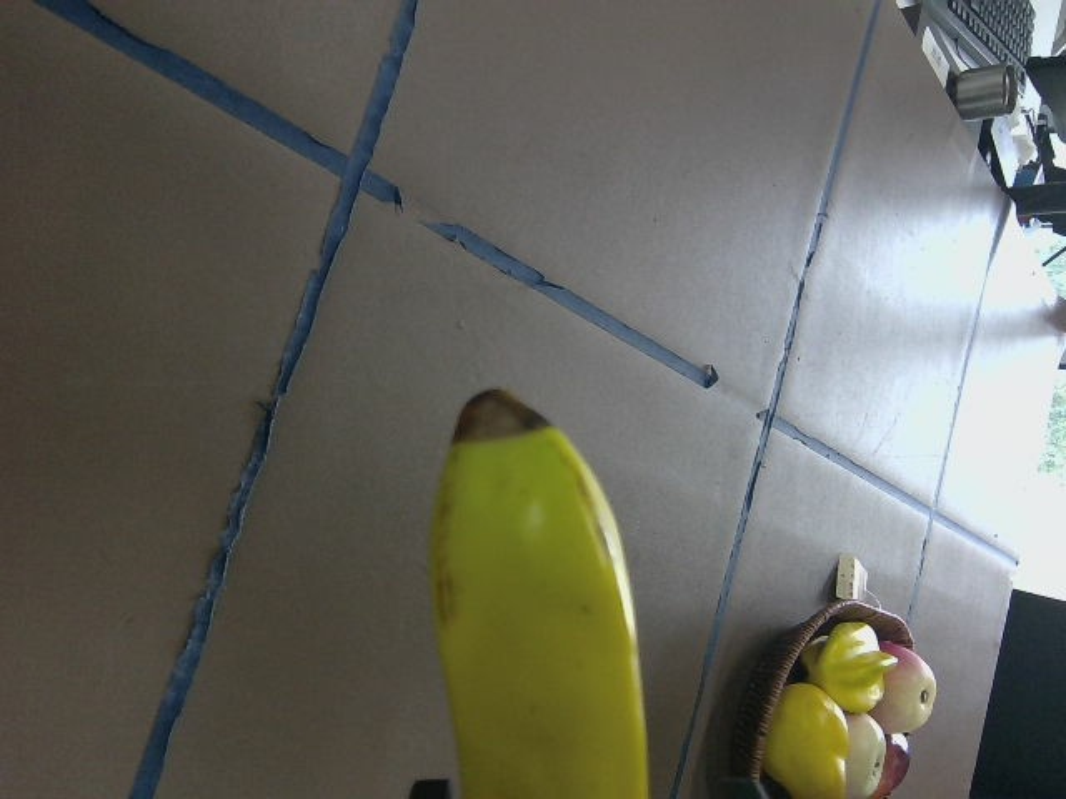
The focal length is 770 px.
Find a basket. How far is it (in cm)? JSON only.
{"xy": [775, 666], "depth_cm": 59.2}
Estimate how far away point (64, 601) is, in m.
0.28
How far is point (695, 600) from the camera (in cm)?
56.3
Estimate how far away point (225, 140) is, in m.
0.30
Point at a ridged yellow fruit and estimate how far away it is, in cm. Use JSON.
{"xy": [530, 581], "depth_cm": 15.0}
